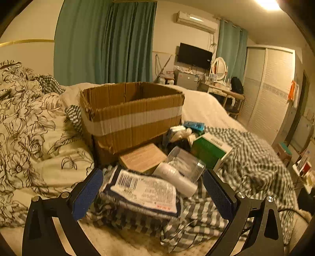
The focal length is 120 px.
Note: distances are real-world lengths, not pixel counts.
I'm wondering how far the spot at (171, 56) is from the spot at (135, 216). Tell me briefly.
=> It's about 2507 mm.
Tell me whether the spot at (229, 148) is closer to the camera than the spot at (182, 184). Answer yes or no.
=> no
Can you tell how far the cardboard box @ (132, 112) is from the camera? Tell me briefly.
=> Around 236 mm.
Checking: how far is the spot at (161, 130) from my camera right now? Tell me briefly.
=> 326 mm or so.
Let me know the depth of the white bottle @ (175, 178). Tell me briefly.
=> Its depth is about 227 mm.
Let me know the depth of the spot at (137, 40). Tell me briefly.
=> That's 1836 mm.
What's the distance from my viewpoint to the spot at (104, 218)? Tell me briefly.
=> Roughly 156 mm.
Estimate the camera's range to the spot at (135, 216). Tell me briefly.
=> The depth is 171 mm.
